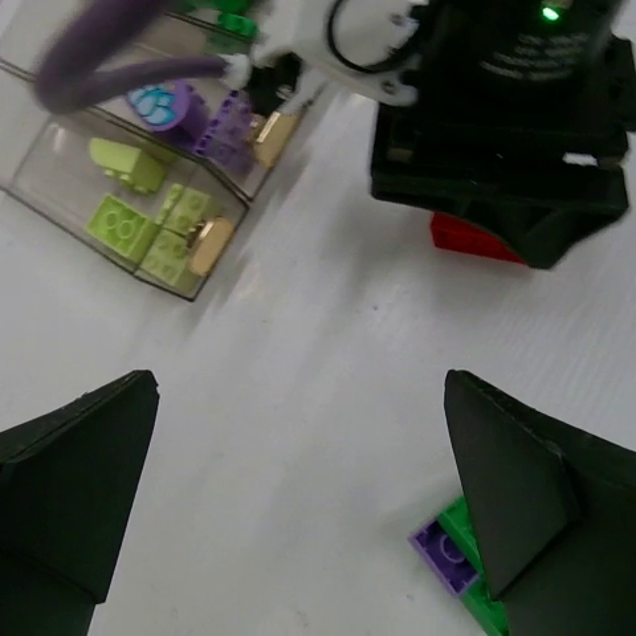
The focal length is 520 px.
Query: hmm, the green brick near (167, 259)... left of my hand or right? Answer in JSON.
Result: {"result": "left"}
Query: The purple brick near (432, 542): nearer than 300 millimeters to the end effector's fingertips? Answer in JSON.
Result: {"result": true}
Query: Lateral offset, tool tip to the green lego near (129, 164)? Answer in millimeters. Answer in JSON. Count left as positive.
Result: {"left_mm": 124}
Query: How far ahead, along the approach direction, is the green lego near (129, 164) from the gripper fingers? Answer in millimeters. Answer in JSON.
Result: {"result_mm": 232}
